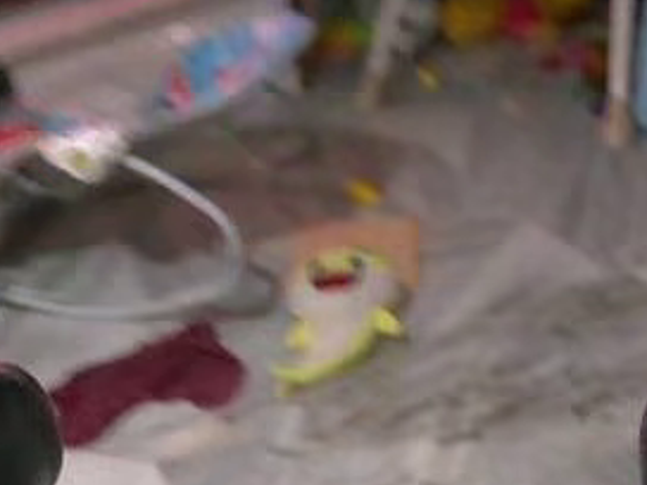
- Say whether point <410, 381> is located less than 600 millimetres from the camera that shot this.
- No.
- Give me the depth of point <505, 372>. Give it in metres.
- 1.302 metres.
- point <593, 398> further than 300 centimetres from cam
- No.
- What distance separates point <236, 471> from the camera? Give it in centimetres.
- 120.5 centimetres.
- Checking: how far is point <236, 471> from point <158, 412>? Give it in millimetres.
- 175 millimetres.
